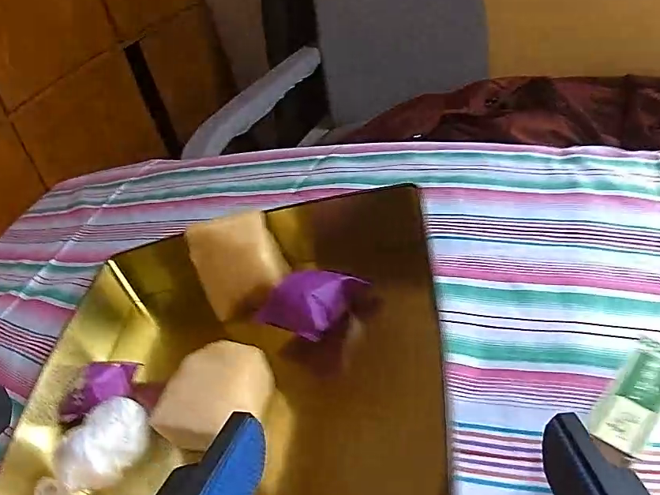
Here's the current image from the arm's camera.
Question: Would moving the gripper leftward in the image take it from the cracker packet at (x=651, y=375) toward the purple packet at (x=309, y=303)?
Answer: yes

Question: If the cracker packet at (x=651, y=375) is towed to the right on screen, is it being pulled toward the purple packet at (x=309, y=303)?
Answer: no

